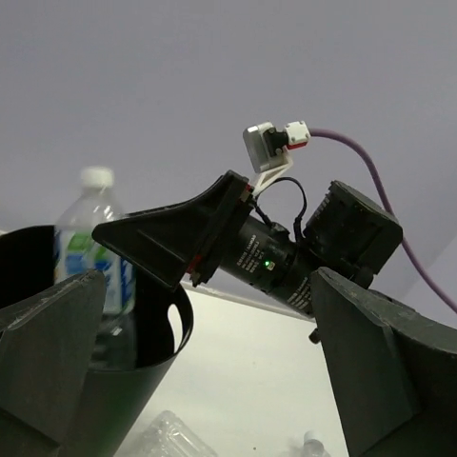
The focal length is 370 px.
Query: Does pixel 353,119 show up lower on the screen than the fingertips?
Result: No.
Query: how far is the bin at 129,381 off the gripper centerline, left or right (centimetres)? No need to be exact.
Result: The arm's lateral step to align the jaws with the bin at 129,381 is 6 centimetres to the left.
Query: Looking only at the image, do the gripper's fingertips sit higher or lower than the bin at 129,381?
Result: The gripper's fingertips are higher in the image.
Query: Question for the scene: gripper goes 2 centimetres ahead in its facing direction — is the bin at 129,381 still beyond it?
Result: No.
